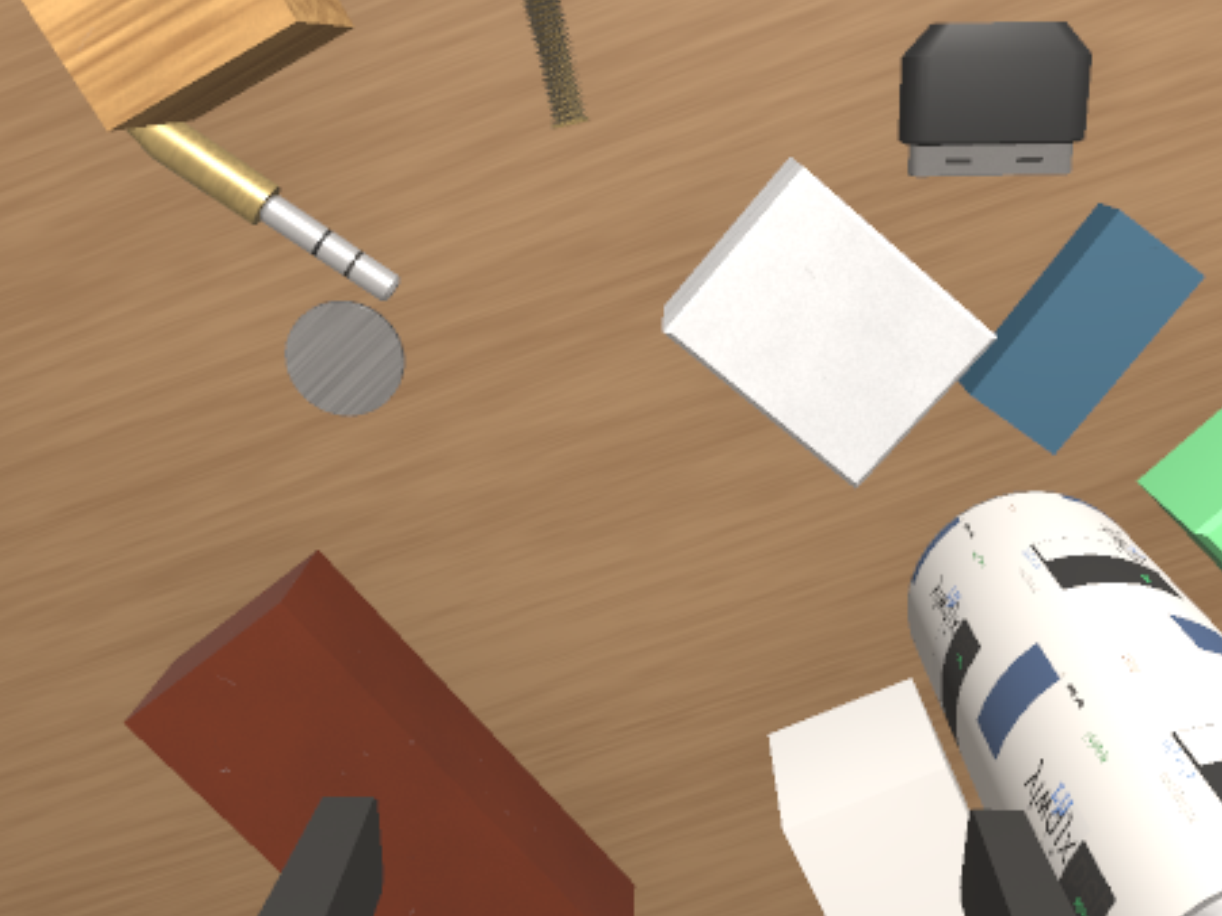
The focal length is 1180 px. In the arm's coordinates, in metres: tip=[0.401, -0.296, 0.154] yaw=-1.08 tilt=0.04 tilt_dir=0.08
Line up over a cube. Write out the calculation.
Cube: pixel (873, 808)
Where the gripper would land: (670, 514)
Gap right in the picture ≈ 0.042 m
Gap up in the picture ≈ -0.050 m
Picture right, in the arm's axes = (cos(yaw), sin(yaw)) = (cos(-1.08), sin(-1.08)) = (0.471, -0.882)
Picture up, in the arm's axes = (-sin(yaw), cos(yaw)) = (0.882, 0.471)
Move = gap right × picture right + gap up × picture up = 0.042 × (0.471, -0.882) + (-0.050) × (0.882, 0.471) = (-0.024, -0.061) m
Goal = tip + move = (0.401, -0.296) + (-0.024, -0.061) = (0.377, -0.357) m
Length of the move = √((-0.024)² + (-0.061)²) = 0.066 m
Lined up before the move (within 0.02 m)? 0.066 ≥ 0.02, so no
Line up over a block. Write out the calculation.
Block: pixel (825, 323)
Where the gripper would land: (670, 514)
Gap right in the picture ≈ 0.028 m
Gap up in the picture ≈ 0.051 m
Picture right, in the arm's axes = (cos(yaw), sin(yaw)) = (cos(-1.08), sin(-1.08)) = (0.471, -0.882)
Picture up, in the arm's axes = (-sin(yaw), cos(yaw)) = (0.882, 0.471)
Move = gap right × picture right + gap up × picture up = 0.028 × (0.471, -0.882) + 0.051 × (0.882, 0.471) = (0.058, -0.001) m
Goal = tip + move = (0.401, -0.296) + (0.058, -0.001) = (0.459, -0.297) m
Length of the move = √(0.058² + (-0.001)²) = 0.058 m
Lined up before the move (within 0.02 m)? 0.058 ≥ 0.02, so no
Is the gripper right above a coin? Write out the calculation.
Coin: pixel (345, 359)
Where the gripper would land: (670, 514)
Gap right in the picture ≈ -0.071 m
Gap up in the picture ≈ 0.035 m
Picture right, in the arm's axes = (cos(yaw), sin(yaw)) = (cos(-1.08), sin(-1.08)) = (0.471, -0.882)
Picture up, in the arm's axes = (-sin(yaw), cos(yaw)) = (0.882, 0.471)
Move = gap right × picture right + gap up × picture up = -0.071 × (0.471, -0.882) + 0.035 × (0.882, 0.471) = (-0.003, 0.079) m
Goal = tip + move = (0.401, -0.296) + (-0.003, 0.079) = (0.398, -0.217) m
Length of the move = √((-0.003)² + 0.079²) = 0.079 m
Lined up (within 0.02 m)? 0.079 ≥ 0.02, so no
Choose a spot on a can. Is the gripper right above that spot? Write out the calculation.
Can: pixel (1147, 735)
Where the gripper would land: (670, 514)
Gap right in the picture ≈ 0.068 m
Gap up in the picture ≈ 0.007 m (measured in the arm's xy plane; from this camera angle, the point appears below the landing spot)
Picture right, in the arm's axes = (cos(yaw), sin(yaw)) = (cos(-1.08), sin(-1.08)) = (0.471, -0.882)
Picture up, in the arm's axes = (-sin(yaw), cos(yaw)) = (0.882, 0.471)
Move = gap right × picture right + gap up × picture up = 0.068 × (0.471, -0.882) + 0.007 × (0.882, 0.471) = (0.038, -0.057) m
Goal = tip + move = (0.401, -0.296) + (0.038, -0.057) = (0.439, -0.353) m
Length of the move = √(0.038² + (-0.057)²) = 0.069 m
Lined up (within 0.02 m)? 0.069 ≥ 0.02, so no
